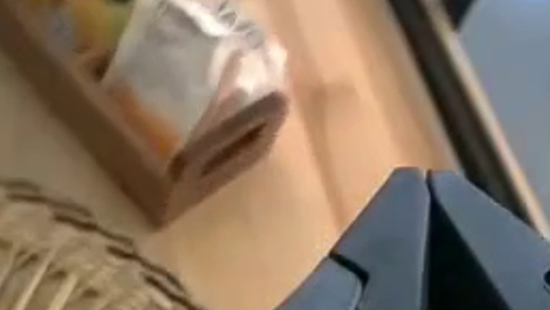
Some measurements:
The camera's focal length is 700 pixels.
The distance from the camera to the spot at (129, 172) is 35 cm.
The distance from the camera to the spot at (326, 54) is 45 cm.
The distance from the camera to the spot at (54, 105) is 38 cm.
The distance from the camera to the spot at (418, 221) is 8 cm.
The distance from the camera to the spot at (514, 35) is 181 cm.
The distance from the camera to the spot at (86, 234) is 35 cm.
